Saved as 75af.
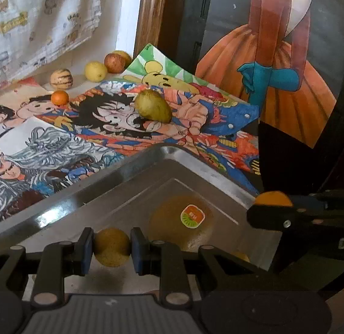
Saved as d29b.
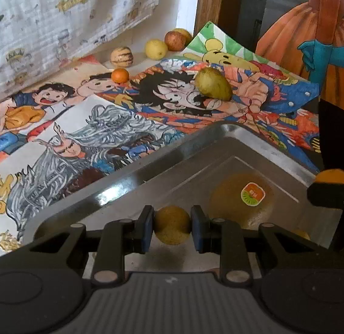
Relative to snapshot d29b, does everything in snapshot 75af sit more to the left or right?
left
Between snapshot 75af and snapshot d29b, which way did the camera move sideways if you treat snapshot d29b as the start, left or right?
right
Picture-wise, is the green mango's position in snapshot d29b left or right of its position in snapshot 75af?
right
